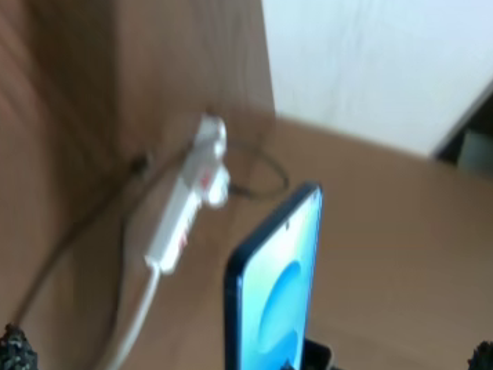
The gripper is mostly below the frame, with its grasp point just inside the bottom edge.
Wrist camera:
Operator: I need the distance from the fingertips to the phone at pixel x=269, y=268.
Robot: roughly 3.4 inches
